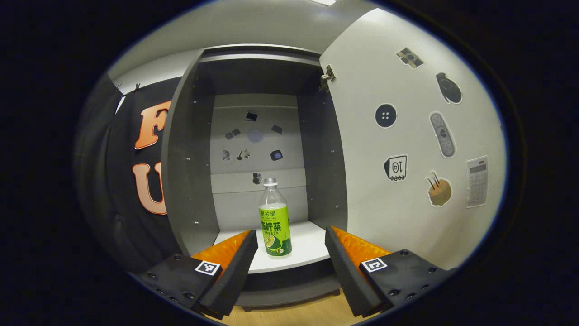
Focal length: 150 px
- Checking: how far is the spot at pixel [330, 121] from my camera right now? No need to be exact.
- Depth: 368 millimetres.
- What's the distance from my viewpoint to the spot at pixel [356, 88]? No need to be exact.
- 234 millimetres, roughly.
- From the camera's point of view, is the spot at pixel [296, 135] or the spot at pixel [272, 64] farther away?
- The spot at pixel [296, 135] is farther.
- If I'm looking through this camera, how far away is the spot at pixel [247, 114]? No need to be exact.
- The spot at pixel [247, 114] sits about 551 millimetres away.
